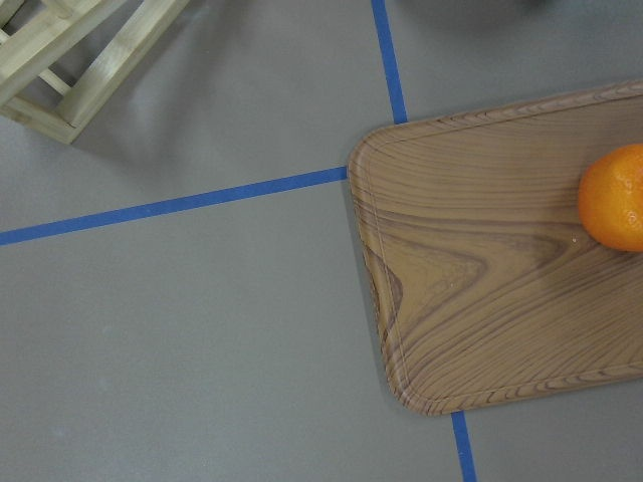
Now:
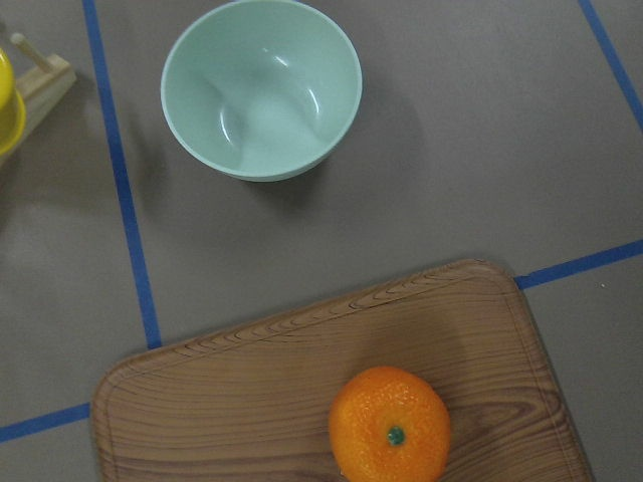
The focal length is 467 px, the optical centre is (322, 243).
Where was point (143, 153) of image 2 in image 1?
out of view
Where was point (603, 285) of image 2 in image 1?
out of view
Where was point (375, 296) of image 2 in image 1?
[616, 91]
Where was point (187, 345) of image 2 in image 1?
[440, 120]
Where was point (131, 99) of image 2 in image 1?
out of view
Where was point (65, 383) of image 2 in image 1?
[321, 147]
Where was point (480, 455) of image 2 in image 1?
out of view
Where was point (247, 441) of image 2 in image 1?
[492, 207]
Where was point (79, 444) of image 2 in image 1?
[335, 201]
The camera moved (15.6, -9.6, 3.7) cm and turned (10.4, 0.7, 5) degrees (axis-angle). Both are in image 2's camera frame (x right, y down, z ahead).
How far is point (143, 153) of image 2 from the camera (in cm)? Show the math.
Match in image 1: out of view, so can't triangulate
Depth ≈ 33.2 cm
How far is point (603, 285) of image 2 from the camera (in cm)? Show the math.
Match in image 1: out of view, so can't triangulate
Depth ≈ 30.7 cm
